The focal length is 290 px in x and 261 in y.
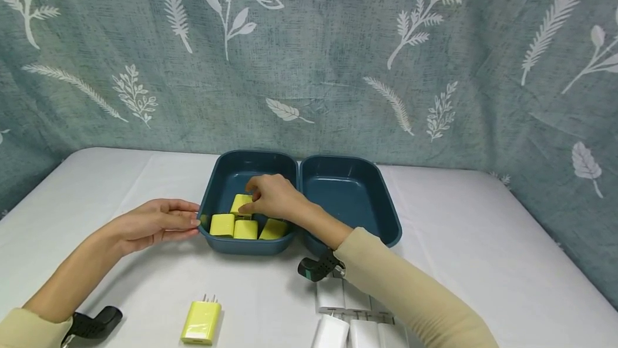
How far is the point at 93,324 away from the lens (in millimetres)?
343

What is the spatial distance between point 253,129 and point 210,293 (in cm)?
36.1

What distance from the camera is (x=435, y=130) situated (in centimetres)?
63.1

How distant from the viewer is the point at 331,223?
399 mm

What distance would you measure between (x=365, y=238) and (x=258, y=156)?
0.322 metres

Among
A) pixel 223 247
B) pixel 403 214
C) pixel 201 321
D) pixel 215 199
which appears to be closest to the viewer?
pixel 201 321

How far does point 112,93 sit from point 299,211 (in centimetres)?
46.9

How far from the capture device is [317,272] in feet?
1.294

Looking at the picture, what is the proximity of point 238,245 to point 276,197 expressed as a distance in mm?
109

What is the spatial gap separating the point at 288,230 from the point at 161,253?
0.684ft

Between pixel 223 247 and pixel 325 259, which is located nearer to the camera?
pixel 325 259

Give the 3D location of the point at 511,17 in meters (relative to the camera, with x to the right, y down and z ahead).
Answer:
(0.306, -0.263, 0.444)

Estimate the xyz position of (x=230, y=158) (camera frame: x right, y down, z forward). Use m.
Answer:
(-0.159, -0.035, 0.577)

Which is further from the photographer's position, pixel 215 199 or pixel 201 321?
pixel 215 199

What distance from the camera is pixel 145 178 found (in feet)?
1.954

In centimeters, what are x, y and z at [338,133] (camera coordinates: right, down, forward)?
(6.3, -9.7, 62.5)

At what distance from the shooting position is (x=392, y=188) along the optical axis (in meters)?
0.673

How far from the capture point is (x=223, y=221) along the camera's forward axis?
498 mm

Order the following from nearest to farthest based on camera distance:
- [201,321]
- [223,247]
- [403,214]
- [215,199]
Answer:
[201,321] < [223,247] < [215,199] < [403,214]

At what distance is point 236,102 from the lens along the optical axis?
0.570 metres

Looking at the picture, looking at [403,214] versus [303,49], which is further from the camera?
[403,214]

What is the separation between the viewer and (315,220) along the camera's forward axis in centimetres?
40.1

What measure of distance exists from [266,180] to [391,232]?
0.227 metres
